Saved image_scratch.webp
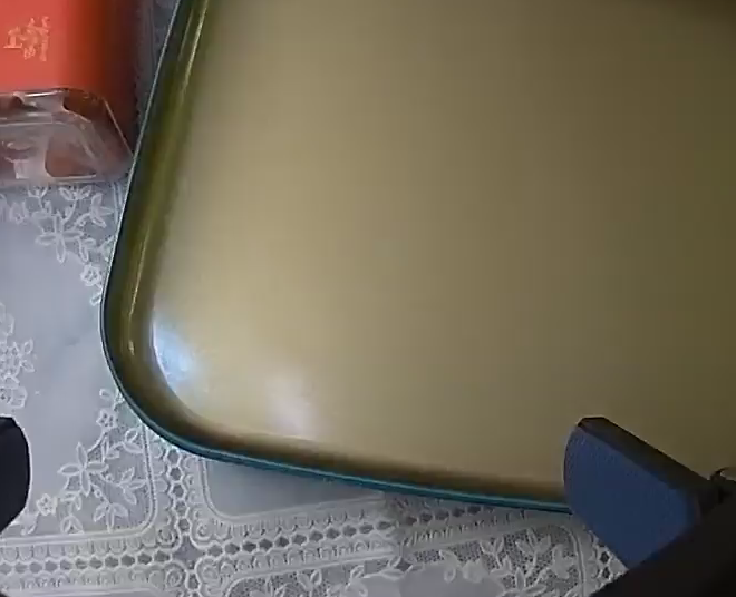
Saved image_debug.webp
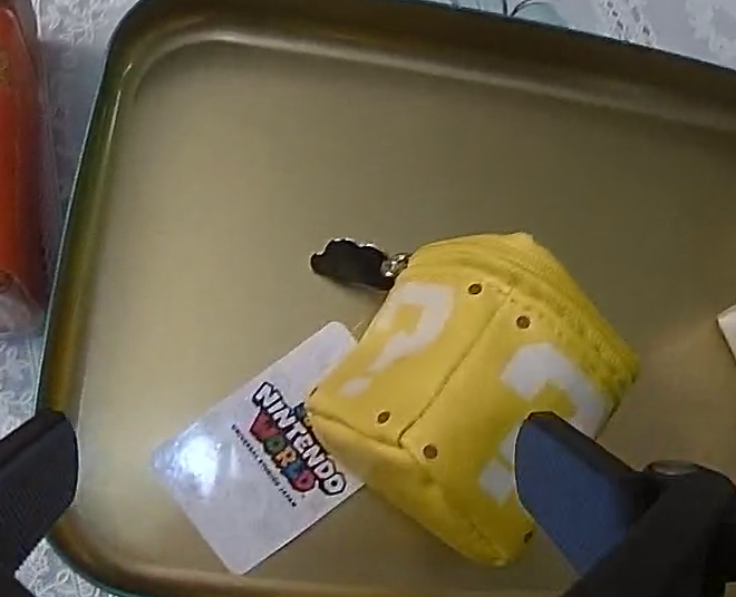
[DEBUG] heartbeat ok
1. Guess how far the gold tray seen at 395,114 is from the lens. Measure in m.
Its depth is about 0.301 m.
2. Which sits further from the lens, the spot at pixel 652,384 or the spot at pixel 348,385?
The spot at pixel 652,384, it's more distant.
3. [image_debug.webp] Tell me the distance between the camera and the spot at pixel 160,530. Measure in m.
Estimated at 0.250 m.
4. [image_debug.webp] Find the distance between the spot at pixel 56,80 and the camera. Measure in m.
0.285 m or so.
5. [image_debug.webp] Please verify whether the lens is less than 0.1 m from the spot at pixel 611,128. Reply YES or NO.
NO
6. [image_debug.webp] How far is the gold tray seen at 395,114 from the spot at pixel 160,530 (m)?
Somewhere around 0.168 m.
